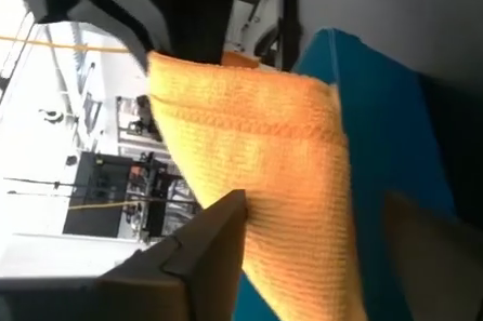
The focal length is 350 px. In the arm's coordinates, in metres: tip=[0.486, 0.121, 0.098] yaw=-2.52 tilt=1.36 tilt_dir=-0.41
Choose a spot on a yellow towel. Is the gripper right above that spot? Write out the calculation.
Yellow towel: pixel (248, 120)
Where the gripper would land: (315, 207)
Gap right in the picture ≈ 0.002 m
Gap up in the picture ≈ 0.027 m
Picture right, in the arm's axes = (cos(yaw), sin(yaw)) = (cos(-2.52), sin(-2.52)) = (-0.813, -0.582)
Picture up, in the arm's axes = (-sin(yaw), cos(yaw)) = (0.582, -0.813)
Move = gap right · picture right + gap up · picture up = 0.002 · (-0.813, -0.582) + 0.027 · (0.582, -0.813) = (0.014, -0.023) m
Goal = tip + move = (0.486, 0.121) + (0.014, -0.023) = (0.500, 0.098) m
Length of the move = √(0.014² + (-0.023)²) = 0.027 m
Lined up (within 0.02 m)? 0.027 ≥ 0.02, so no
